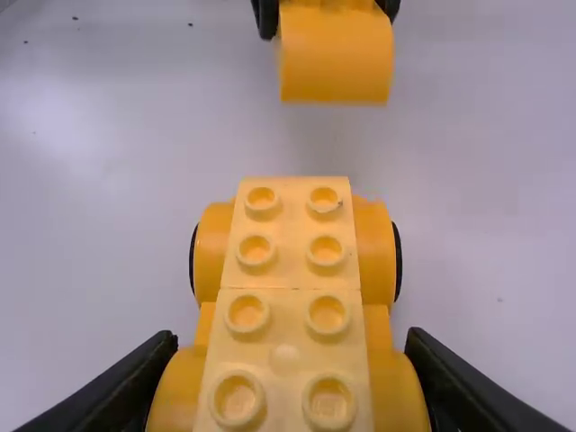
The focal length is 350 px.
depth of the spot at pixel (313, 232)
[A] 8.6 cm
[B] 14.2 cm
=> A
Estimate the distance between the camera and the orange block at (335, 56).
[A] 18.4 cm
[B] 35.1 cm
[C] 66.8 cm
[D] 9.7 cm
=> D
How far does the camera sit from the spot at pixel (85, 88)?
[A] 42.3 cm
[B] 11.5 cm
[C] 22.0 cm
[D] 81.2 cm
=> C
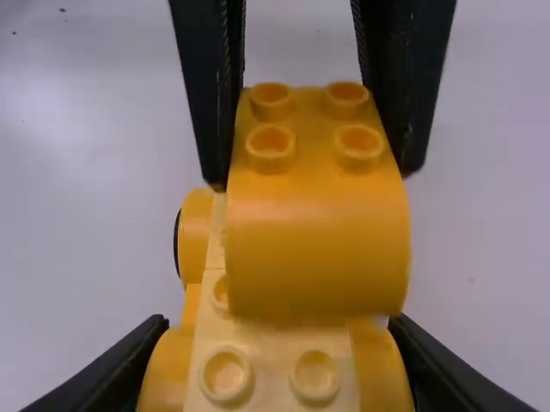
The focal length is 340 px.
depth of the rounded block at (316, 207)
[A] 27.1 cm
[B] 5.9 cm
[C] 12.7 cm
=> B
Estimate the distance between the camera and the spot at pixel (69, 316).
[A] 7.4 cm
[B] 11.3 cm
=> B
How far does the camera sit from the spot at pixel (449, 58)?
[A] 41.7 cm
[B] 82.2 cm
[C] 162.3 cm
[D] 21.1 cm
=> D
